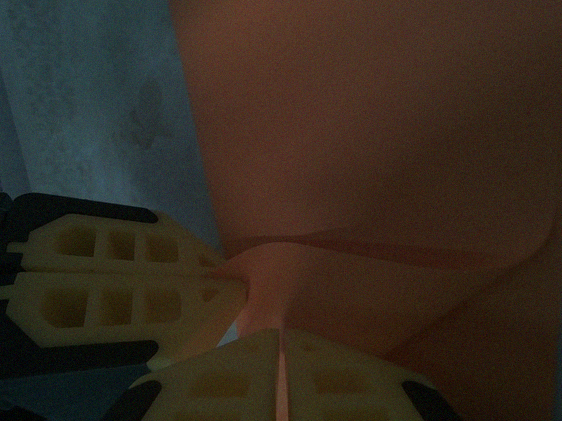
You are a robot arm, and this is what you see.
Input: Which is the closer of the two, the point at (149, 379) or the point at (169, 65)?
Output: The point at (149, 379).
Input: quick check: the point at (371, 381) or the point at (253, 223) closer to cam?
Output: The point at (371, 381).
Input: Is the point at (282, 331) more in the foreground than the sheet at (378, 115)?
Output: Nope.
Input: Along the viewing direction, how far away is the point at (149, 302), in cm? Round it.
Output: 9 centimetres.
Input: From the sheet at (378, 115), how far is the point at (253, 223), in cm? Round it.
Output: 5 centimetres.
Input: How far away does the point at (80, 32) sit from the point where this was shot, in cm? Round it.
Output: 20 centimetres.
